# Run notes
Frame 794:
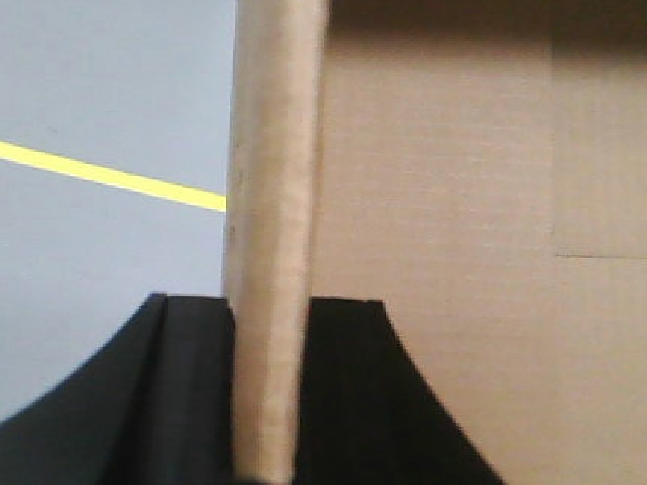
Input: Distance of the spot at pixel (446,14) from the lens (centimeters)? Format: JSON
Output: {"result_cm": 33.4}
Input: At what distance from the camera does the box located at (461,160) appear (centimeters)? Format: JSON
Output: {"result_cm": 31.8}
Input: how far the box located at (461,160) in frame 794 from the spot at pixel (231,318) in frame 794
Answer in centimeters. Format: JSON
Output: {"result_cm": 22.9}
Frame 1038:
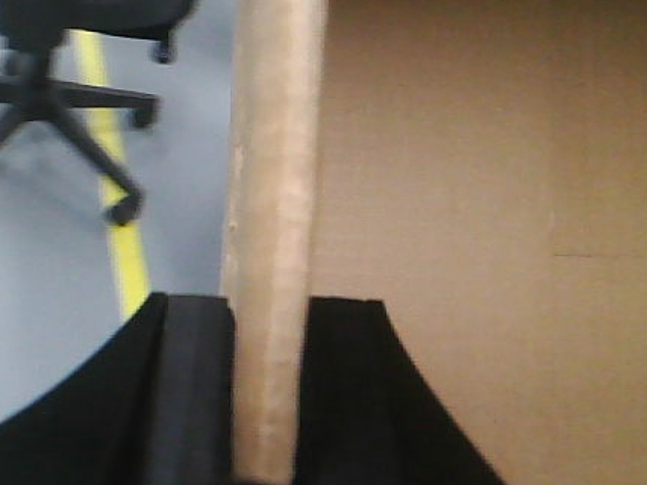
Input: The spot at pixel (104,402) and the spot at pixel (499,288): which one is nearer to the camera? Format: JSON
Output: {"result": "spot at pixel (104,402)"}
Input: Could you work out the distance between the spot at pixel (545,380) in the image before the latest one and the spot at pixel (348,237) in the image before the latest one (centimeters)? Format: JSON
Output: {"result_cm": 10.1}
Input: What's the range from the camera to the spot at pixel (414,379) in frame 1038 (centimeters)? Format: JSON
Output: {"result_cm": 9.8}
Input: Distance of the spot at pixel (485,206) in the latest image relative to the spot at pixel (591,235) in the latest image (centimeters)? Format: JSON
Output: {"result_cm": 4.7}
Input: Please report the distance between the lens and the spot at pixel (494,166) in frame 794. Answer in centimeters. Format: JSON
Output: {"result_cm": 32.3}
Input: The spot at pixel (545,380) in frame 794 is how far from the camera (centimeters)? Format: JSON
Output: {"result_cm": 32.6}
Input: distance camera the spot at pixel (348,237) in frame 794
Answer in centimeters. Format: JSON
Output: {"result_cm": 31.4}
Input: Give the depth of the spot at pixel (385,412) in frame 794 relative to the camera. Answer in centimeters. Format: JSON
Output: {"result_cm": 8.7}
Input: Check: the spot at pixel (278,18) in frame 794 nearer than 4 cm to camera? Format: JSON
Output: {"result": false}
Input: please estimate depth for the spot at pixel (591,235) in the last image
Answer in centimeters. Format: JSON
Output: {"result_cm": 32.8}
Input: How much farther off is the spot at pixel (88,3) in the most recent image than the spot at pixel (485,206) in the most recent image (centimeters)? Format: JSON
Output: {"result_cm": 73.1}
